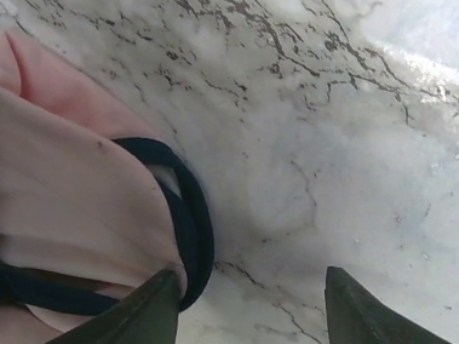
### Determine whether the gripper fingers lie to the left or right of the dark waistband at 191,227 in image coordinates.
Right

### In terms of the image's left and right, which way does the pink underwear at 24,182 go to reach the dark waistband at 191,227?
Right

